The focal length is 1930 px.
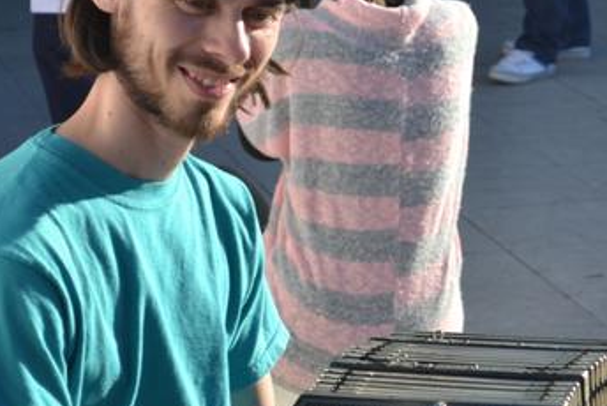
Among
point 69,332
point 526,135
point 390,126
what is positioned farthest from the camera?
point 526,135

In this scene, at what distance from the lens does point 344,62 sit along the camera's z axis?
3796 millimetres

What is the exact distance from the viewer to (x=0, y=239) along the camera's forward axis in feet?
7.34

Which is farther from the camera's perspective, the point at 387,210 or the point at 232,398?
the point at 387,210

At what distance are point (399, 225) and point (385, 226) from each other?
0.03 metres

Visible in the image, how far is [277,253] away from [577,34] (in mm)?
4635

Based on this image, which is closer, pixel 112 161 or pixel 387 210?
pixel 112 161

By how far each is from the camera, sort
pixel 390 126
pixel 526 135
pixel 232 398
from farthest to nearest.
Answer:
pixel 526 135 → pixel 390 126 → pixel 232 398

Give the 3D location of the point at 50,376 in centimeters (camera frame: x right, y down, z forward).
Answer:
(-29, 20, 223)

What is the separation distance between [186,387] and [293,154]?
1453 millimetres

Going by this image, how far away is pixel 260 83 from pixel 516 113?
4970 mm

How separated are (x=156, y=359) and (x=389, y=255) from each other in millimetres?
1425

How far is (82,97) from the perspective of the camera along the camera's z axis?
18.2 ft

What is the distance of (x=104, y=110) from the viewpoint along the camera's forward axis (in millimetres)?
2446

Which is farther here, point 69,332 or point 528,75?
point 528,75

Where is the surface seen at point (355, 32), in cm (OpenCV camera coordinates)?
(10, -33, 380)

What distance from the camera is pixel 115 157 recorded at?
8.00 ft

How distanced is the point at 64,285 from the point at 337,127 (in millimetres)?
1608

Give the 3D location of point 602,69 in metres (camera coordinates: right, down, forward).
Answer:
(1.27, -0.57, 8.21)

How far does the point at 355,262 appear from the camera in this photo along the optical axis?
3828 millimetres

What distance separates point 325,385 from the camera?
7.69ft

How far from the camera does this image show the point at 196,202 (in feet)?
8.53

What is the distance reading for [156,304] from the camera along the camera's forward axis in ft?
8.01
